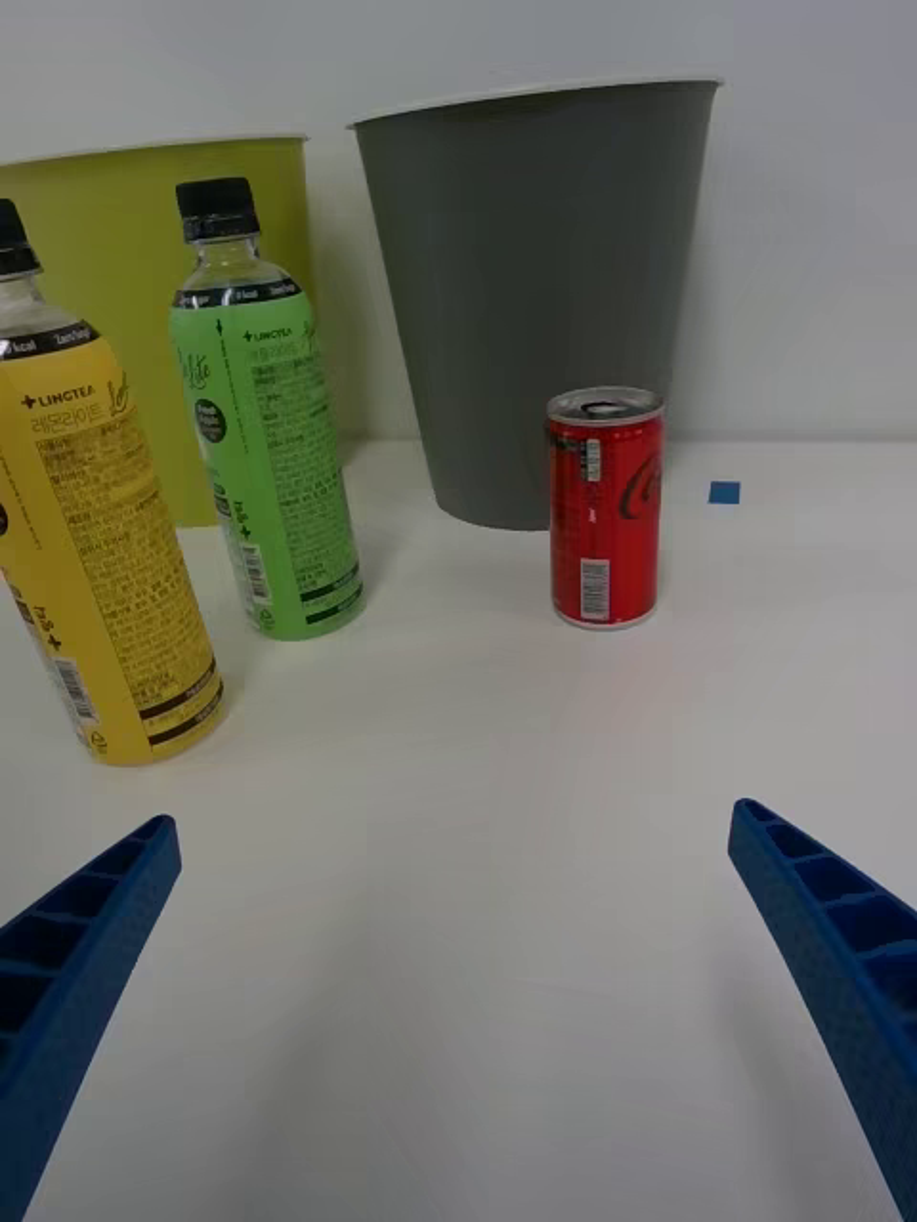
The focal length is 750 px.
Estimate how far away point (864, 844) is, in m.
0.242
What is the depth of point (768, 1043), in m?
0.192
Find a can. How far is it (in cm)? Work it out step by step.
Position in the image: (604, 508)
Endpoints: (606, 388), (606, 627)
Apparent size = 627 − 388 = 239 px
True size ≈ 11.2 cm
Distance = focal length × true size / apparent size = 750 × 11.2 / 239 = 35.1 cm
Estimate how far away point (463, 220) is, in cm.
37.4
